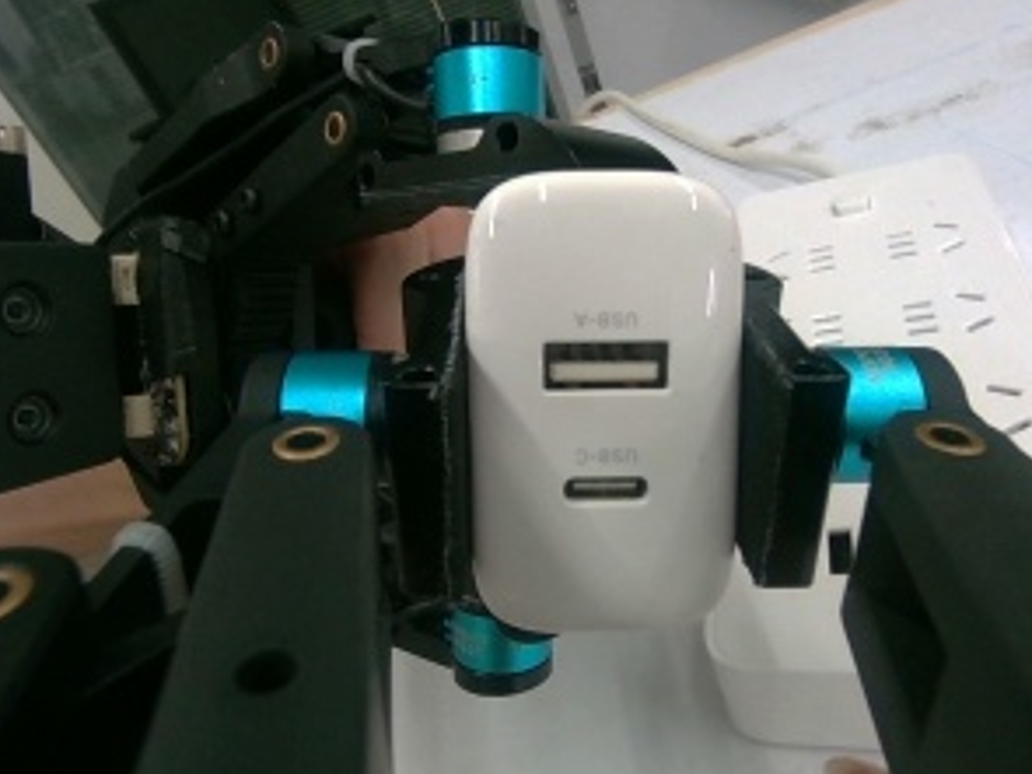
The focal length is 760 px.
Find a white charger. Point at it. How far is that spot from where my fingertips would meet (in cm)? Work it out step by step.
Where the fingertips would meet: pixel (584, 407), depth ~ 11.2 cm
White charger: pixel (603, 250), depth ~ 8.9 cm
Forward = object depth - fingertip depth = 8.9 - 11.2 = -2.3 cm
Right of the fingertips ~ 0.0 cm
Down from the fingertips ~ -2.0 cm
Straight-line distance = sqrt(forward**2 + right**2 + down**2) = sqrt((-2.3)**2 + 0.0**2 + (-2.0)**2) = 3.0 cm
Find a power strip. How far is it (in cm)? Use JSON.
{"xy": [883, 243], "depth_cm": 25.4}
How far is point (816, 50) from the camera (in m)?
0.513
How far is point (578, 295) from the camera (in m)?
0.090
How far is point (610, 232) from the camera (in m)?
0.089
